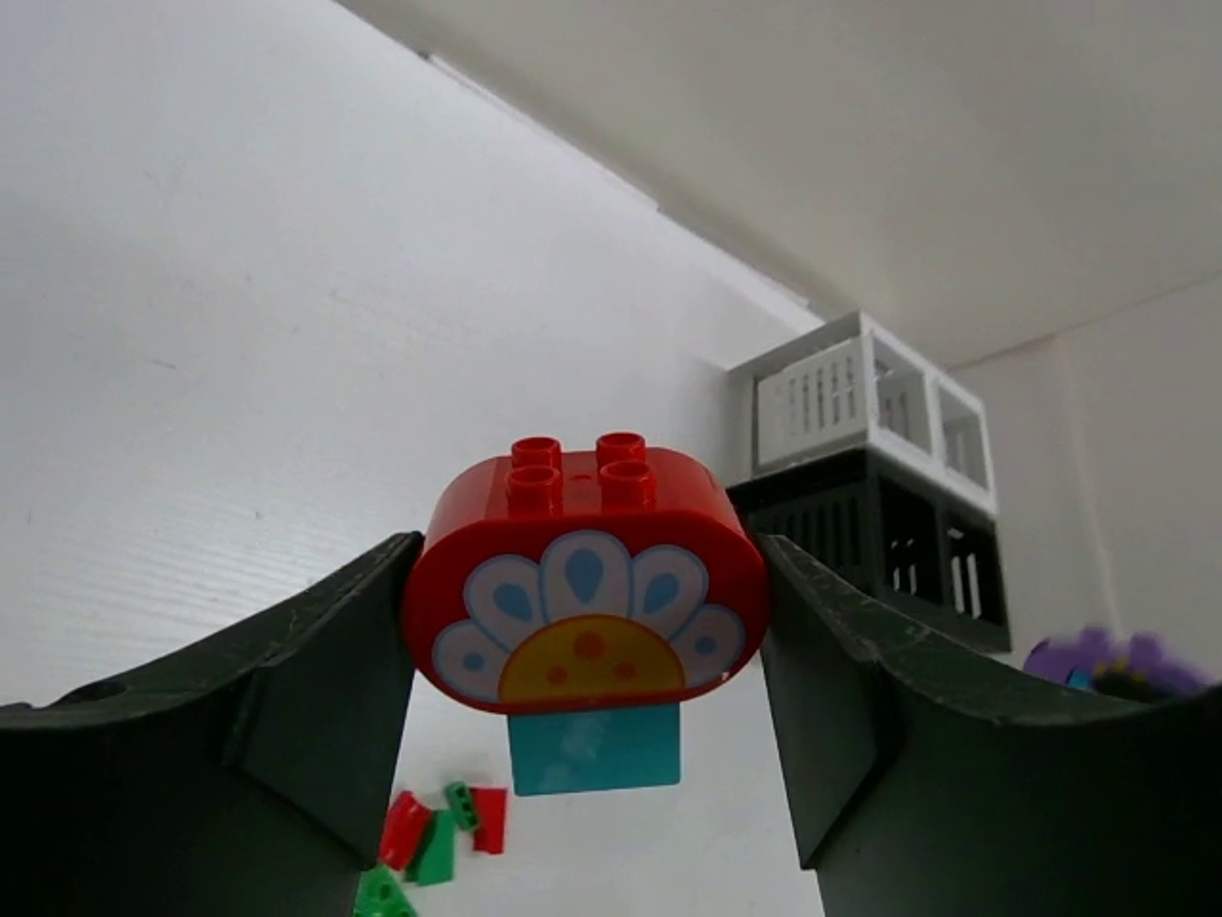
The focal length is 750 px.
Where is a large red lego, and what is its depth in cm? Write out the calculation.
Pixel: (583, 581)
Opposite edges: (408, 582), (763, 562)
Span in pixels = √((763 − 408)² + (582 − 562)²) = 356 px
Actual span ≈ 5.8 cm
Distance from the camera = focal length × actual span / span in pixels = 750 × 5.8 / 356 = 12.2 cm
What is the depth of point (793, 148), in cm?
60.2
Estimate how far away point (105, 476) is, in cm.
32.2
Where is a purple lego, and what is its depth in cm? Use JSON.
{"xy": [1093, 660], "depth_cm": 27.7}
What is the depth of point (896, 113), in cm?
56.4
